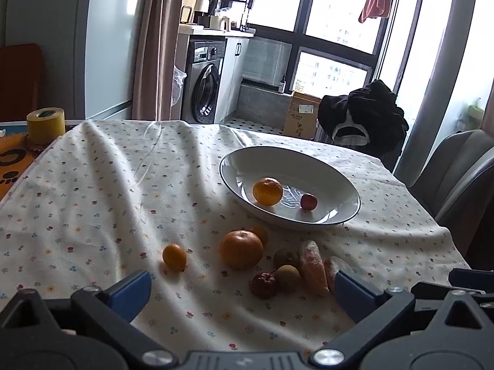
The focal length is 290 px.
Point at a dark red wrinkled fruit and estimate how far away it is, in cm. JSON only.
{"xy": [263, 285], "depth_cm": 27.4}
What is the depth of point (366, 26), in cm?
226.3
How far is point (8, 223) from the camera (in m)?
0.272
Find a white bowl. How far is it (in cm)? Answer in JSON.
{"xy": [300, 173], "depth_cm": 47.8}
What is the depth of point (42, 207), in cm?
31.1
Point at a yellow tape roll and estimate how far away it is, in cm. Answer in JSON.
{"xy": [47, 124], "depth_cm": 43.7}
